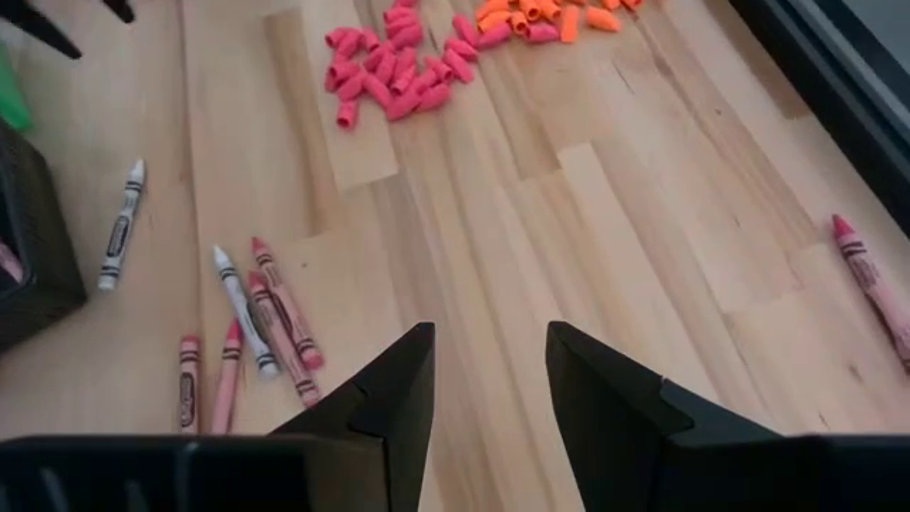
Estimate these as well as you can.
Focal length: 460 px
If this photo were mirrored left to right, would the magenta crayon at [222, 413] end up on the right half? yes
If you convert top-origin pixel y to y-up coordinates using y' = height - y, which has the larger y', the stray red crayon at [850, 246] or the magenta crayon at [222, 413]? the stray red crayon
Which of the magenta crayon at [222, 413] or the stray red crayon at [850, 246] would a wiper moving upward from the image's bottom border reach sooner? the magenta crayon
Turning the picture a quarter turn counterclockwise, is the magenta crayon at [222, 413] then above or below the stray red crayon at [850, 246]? below
